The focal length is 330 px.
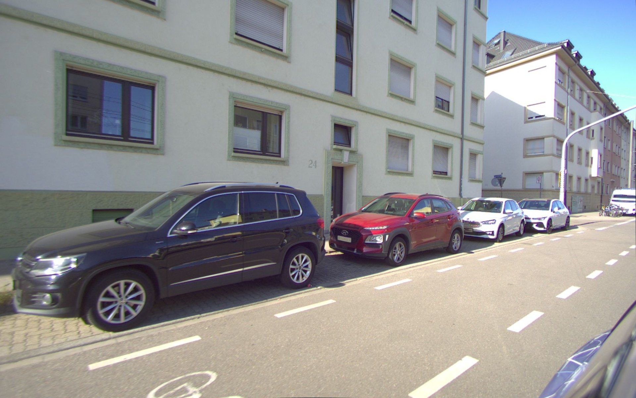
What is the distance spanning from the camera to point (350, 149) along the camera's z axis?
12053 millimetres

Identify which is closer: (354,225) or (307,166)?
(354,225)

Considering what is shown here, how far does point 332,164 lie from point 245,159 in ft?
13.1

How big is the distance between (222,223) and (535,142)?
33665 mm

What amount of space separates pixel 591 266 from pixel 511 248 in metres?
2.44

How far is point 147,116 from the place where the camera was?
8.21 meters

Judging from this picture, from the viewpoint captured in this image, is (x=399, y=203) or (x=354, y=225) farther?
(x=399, y=203)

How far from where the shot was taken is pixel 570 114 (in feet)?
103

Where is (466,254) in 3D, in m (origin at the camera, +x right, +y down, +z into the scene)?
(3.94, 1.49, 8.51)

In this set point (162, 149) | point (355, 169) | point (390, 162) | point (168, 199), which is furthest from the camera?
point (390, 162)

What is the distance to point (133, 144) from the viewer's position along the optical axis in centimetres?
745

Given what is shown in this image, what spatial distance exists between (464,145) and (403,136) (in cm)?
530

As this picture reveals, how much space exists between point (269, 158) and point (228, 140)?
54.2 inches

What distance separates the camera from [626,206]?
28615mm

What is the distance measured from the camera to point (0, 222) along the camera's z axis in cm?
608

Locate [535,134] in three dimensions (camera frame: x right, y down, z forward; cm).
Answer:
(2027, -533, 3010)

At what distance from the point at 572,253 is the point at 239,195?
9097 millimetres

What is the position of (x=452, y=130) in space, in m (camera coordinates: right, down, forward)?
(7.10, -3.17, 16.80)

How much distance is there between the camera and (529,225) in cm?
1400

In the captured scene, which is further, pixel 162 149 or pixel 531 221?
pixel 531 221

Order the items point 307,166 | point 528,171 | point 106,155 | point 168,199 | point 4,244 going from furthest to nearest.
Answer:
point 528,171 > point 307,166 > point 106,155 > point 4,244 > point 168,199

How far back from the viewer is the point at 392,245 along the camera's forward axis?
23.2 feet

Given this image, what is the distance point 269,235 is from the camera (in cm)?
495
